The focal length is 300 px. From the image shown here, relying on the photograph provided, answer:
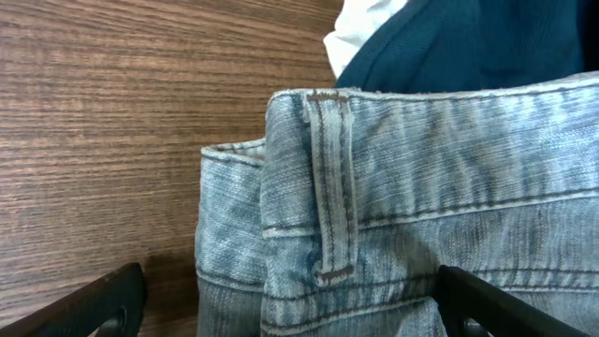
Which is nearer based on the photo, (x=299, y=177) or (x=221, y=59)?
(x=299, y=177)

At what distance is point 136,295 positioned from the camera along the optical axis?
0.290ft

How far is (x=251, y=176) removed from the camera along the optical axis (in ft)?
0.299

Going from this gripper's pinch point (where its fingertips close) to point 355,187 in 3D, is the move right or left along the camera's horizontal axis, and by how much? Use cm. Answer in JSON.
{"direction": "right", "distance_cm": 1.7}

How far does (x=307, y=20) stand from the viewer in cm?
13.8

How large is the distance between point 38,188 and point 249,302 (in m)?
0.073

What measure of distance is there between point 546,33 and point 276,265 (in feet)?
0.524

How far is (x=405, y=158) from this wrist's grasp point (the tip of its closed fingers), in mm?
51

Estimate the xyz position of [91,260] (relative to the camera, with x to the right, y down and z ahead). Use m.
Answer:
(-0.066, 0.030, 0.097)

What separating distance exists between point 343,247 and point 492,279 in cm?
5.9

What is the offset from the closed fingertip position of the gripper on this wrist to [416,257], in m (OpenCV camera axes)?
(0.038, -0.006, 0.001)

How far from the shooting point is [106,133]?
101mm

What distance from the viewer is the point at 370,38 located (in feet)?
0.417

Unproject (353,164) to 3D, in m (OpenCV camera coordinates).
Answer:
(0.017, -0.001, 0.090)

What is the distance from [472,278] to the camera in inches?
3.17

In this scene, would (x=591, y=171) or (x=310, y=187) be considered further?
(x=591, y=171)

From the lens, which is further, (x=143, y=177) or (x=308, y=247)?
(x=143, y=177)

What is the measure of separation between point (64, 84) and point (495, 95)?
5.69 inches

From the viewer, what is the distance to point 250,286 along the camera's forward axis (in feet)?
0.299

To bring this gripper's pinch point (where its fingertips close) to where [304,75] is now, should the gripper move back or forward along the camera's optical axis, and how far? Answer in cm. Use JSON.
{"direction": "forward", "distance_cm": 4.0}

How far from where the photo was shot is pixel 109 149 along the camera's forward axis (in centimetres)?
10.1

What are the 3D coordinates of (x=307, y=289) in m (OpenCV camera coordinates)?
(0.003, 0.034, 0.084)

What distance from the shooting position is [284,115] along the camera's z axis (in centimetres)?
8.3

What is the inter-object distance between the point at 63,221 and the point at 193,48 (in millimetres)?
74

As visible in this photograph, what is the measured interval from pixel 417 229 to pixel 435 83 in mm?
66
